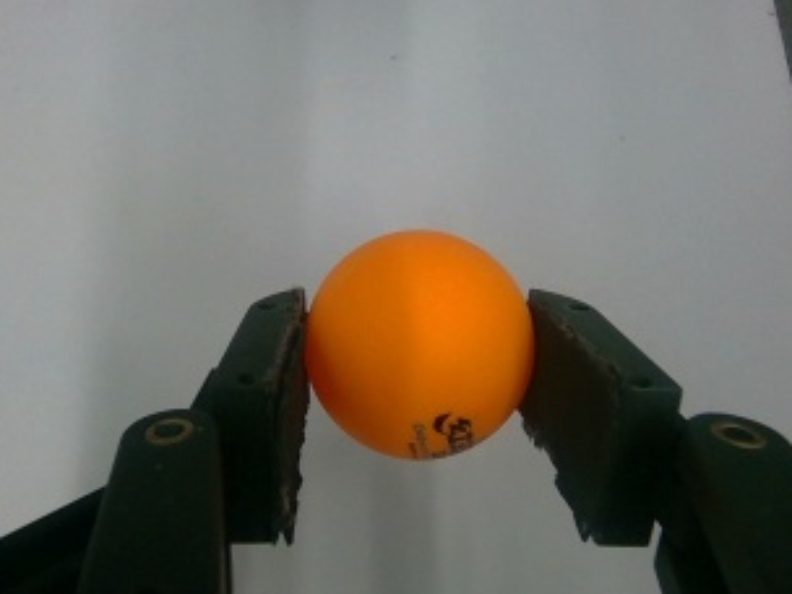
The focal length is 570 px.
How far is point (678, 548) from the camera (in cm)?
6.5
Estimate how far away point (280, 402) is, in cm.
7.0
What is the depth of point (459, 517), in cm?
15.6
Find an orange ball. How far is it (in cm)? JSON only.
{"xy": [418, 321], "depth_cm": 7.5}
